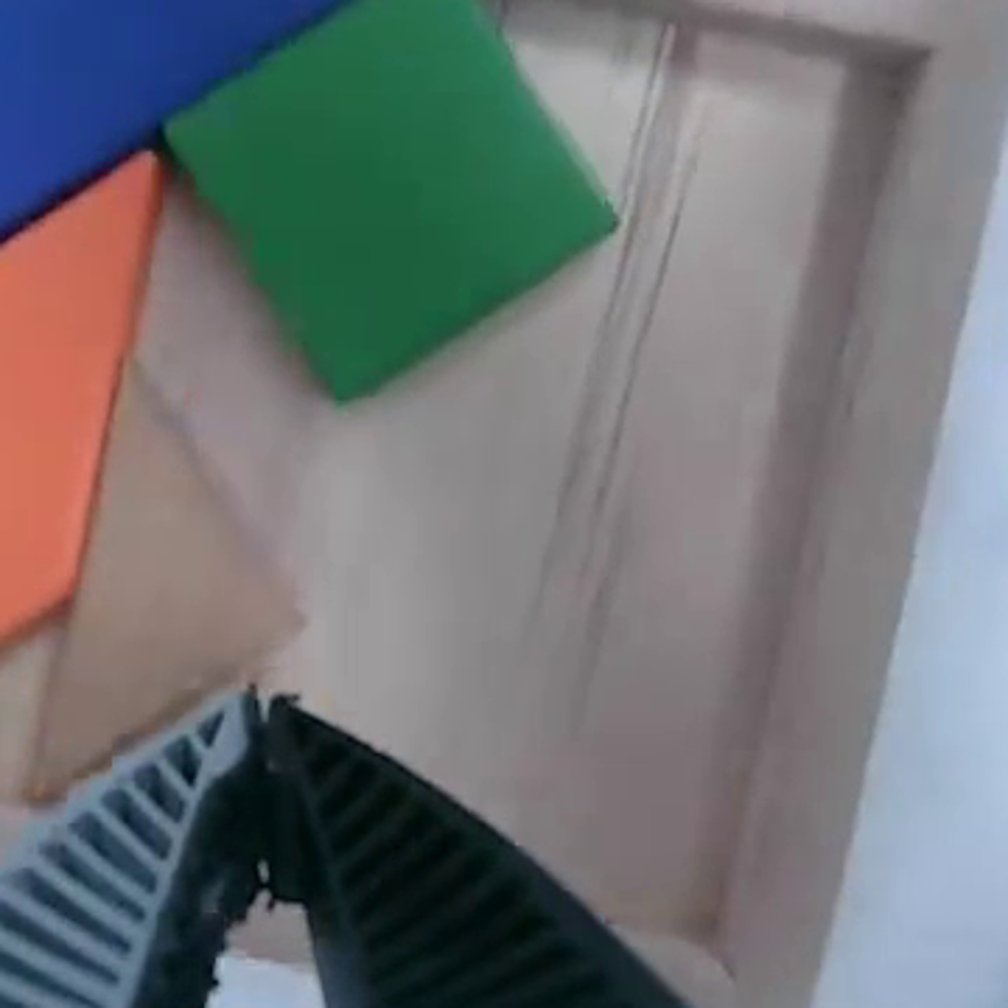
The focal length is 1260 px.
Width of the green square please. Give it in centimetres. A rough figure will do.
Approx. 4cm

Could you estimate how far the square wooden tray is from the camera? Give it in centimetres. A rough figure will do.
Approx. 15cm

